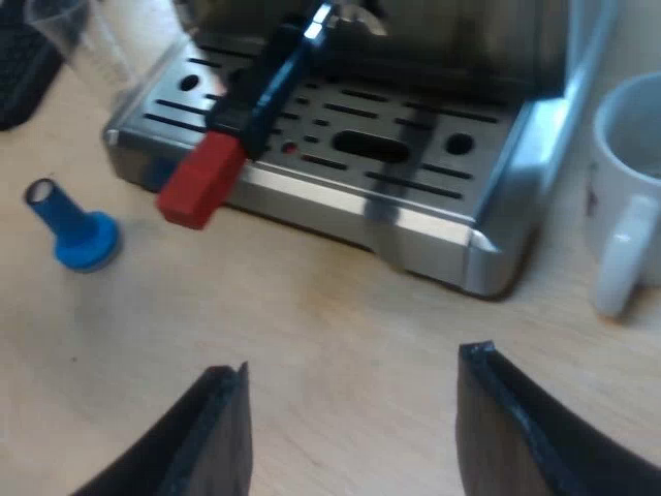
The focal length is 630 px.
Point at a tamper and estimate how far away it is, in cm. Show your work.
Pixel: (72, 227)
Endpoints: (26, 203), (113, 257)
Apparent size = √((113 − 26)² + (257 − 203)²) = 102 px
Real size ≈ 7.3 cm
Distance = focal length × real size ÷ apparent size = 630 × 7.3 ÷ 102 = 45.1 cm
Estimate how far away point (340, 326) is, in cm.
41.8
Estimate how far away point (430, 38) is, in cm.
42.7
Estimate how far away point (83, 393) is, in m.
0.432
